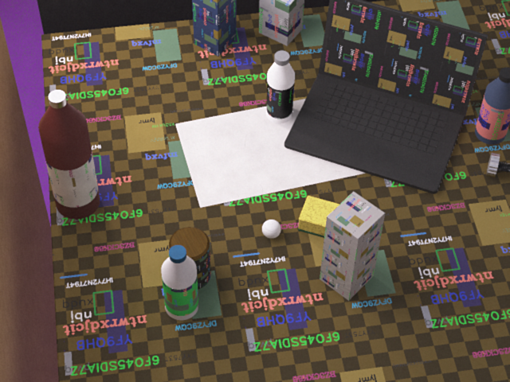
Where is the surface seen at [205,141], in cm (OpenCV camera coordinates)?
(-10.4, -10.4, 223.9)

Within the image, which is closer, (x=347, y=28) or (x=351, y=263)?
(x=351, y=263)

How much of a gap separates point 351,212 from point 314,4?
0.955m

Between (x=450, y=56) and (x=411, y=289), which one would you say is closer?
(x=411, y=289)

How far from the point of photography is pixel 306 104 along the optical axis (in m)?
2.288

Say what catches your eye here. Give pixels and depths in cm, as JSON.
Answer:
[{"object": "bottle", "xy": [68, 158], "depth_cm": 196.6}, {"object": "box", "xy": [351, 245], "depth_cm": 187.8}]

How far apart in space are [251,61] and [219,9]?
0.155m

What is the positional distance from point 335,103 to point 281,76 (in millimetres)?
179

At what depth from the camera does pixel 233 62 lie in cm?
237.8

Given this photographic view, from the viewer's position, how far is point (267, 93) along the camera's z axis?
222.7 centimetres

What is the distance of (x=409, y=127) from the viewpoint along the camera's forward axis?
2.251 m

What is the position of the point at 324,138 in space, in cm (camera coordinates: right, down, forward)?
(14.5, -11.0, 223.3)

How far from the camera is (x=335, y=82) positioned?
7.639 feet

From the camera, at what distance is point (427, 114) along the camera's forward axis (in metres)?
2.275

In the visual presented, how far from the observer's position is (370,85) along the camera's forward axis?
2315 mm

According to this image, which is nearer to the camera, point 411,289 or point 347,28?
point 411,289

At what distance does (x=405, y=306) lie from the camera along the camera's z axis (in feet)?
6.574

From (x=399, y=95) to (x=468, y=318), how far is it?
1.795 feet
